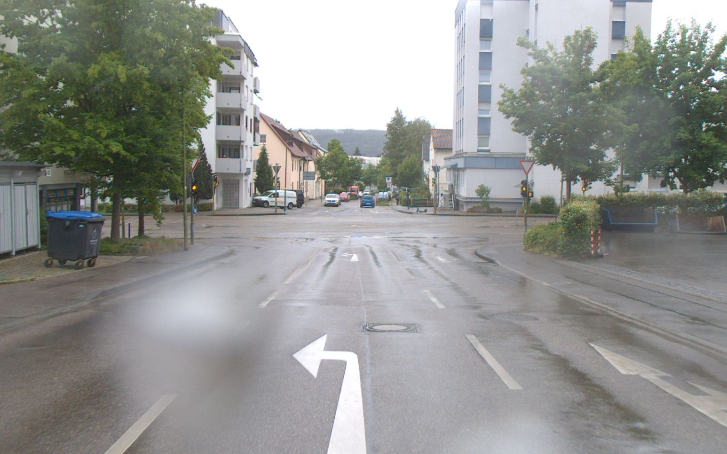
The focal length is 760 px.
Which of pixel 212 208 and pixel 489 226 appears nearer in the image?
pixel 489 226

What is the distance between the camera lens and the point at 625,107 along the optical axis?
37.8 metres

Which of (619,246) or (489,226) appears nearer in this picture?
(619,246)

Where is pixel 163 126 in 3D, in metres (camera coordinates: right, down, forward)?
(-6.67, -3.20, 25.41)

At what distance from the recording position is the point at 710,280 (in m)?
16.2

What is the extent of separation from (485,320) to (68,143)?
15.2 m

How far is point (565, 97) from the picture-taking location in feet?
98.6

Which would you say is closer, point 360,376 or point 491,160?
point 360,376

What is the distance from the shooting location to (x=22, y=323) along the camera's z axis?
411 inches

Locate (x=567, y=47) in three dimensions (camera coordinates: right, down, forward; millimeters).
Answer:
(8348, -6981, 30687)

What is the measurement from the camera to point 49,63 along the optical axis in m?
22.8

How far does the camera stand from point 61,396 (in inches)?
251

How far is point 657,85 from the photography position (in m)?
37.0

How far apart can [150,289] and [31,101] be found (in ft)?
33.5

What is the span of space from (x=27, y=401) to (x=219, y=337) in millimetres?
3067

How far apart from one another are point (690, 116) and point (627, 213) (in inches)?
274

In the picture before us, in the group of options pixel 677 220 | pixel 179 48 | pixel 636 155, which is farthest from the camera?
pixel 636 155

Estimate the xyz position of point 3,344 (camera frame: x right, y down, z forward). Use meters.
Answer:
(-4.17, 1.30, 8.92)

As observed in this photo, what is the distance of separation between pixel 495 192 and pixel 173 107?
46546mm

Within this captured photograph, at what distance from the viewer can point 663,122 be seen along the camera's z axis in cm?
3701

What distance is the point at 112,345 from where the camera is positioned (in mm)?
8641

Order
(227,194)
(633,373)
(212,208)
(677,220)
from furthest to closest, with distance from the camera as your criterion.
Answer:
(227,194), (212,208), (677,220), (633,373)

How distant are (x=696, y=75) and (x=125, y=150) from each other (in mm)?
27599
